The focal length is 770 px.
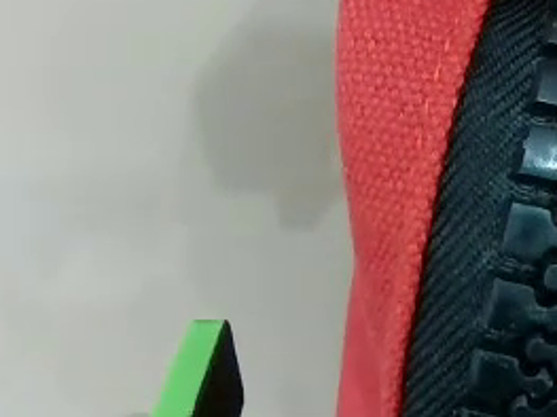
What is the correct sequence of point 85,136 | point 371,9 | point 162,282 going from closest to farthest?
1. point 371,9
2. point 85,136
3. point 162,282

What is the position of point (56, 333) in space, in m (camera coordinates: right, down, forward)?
(-0.072, 0.041, 0.241)

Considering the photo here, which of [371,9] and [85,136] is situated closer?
[371,9]

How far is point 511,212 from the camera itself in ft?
0.243

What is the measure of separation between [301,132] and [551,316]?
113mm

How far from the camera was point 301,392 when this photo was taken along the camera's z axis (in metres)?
0.228

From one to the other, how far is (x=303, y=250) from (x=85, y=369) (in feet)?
0.312

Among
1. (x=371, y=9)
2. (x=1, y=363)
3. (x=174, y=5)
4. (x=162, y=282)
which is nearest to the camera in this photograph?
(x=371, y=9)

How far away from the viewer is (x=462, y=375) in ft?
0.261

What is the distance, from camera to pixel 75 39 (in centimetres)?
18.3

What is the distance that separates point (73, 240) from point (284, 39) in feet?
0.297

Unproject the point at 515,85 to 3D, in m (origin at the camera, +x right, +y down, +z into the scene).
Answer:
(0.024, -0.013, 0.076)

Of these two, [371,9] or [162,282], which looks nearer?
[371,9]

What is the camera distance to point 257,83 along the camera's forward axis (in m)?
0.177

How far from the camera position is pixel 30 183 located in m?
0.210

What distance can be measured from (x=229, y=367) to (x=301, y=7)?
0.078 metres

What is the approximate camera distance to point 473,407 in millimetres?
80

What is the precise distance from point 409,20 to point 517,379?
0.041 meters

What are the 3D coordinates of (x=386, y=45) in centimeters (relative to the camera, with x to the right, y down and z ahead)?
(1.2, -1.8, 8.5)

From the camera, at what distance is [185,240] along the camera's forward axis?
0.207m

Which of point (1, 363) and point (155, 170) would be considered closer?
point (155, 170)

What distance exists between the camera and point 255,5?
16.7cm

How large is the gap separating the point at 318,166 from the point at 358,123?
99 millimetres
